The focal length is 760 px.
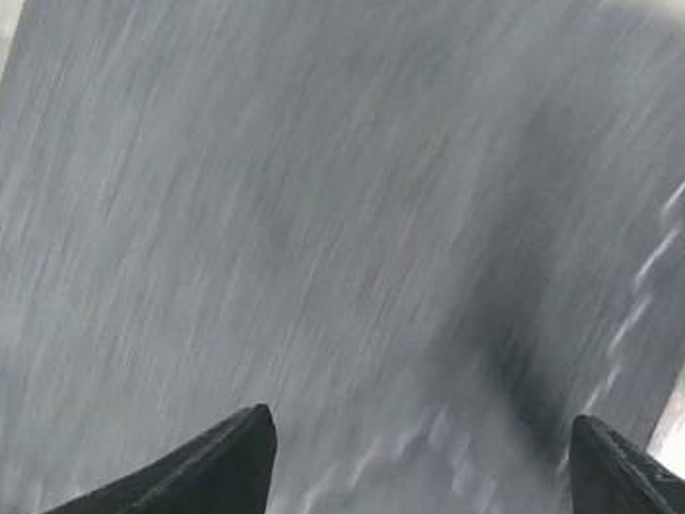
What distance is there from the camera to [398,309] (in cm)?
25.7

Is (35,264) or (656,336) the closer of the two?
(656,336)

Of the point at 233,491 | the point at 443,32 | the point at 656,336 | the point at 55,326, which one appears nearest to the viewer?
the point at 233,491

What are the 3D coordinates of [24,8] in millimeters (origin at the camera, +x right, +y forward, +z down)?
(-112, 299, -87)

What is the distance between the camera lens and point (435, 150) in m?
0.257

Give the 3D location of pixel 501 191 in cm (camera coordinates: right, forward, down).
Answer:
(5.3, 25.0, -2.2)

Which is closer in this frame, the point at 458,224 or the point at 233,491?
the point at 233,491

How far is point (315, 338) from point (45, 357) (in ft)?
0.336

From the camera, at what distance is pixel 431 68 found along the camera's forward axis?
258 millimetres

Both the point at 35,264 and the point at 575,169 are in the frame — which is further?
the point at 35,264

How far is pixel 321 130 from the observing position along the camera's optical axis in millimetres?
267

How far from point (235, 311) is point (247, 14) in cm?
10.2

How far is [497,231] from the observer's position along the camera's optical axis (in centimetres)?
25.0

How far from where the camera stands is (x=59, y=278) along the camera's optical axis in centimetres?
29.1

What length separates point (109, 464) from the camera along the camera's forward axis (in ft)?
0.927

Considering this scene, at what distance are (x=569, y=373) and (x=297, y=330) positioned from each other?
0.094 meters

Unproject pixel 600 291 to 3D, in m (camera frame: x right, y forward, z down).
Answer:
(0.084, 0.241, 0.011)

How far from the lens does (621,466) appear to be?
0.105 meters

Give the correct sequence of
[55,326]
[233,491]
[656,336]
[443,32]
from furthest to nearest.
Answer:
[55,326]
[443,32]
[656,336]
[233,491]

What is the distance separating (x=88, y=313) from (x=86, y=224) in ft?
0.105

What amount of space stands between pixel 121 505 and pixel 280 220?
0.584 ft

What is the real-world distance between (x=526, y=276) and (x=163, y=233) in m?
0.128

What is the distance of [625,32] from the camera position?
24.3cm
